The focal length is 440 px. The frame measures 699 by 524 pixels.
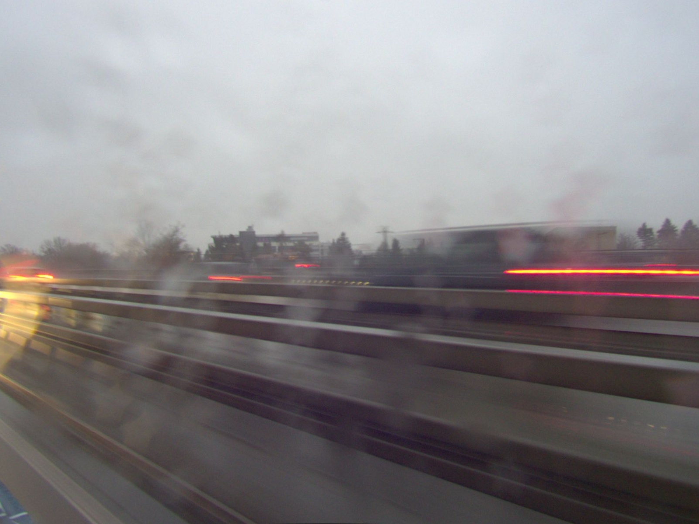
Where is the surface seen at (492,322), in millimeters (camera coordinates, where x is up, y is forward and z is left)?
(-543, 4066, -1302)

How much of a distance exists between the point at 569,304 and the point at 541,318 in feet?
1.16

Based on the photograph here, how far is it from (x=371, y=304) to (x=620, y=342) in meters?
2.12

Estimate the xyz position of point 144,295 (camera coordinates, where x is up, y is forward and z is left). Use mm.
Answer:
(-630, 8195, 3949)

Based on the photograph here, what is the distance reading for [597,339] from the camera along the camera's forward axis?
11.6 feet

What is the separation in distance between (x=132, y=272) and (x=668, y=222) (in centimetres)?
4011

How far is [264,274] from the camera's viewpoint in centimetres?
1481

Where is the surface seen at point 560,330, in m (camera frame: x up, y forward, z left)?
(-0.55, 3.73, -1.75)

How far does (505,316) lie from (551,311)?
22.4 inches

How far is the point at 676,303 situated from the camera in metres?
2.87

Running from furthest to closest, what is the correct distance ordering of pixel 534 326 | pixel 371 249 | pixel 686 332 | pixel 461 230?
1. pixel 461 230
2. pixel 371 249
3. pixel 534 326
4. pixel 686 332

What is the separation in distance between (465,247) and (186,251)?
67.9m

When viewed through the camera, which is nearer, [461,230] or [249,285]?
[461,230]

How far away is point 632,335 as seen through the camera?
3.42m

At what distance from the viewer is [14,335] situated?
8.54 m

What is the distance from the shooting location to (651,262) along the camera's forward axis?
4.88 meters

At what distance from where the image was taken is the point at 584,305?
3.22 meters

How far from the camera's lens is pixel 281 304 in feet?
18.0

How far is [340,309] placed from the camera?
202 inches

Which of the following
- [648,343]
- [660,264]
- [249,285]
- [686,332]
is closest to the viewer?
[686,332]

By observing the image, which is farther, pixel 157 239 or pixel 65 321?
pixel 157 239

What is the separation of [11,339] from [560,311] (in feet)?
31.8

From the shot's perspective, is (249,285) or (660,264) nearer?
(660,264)
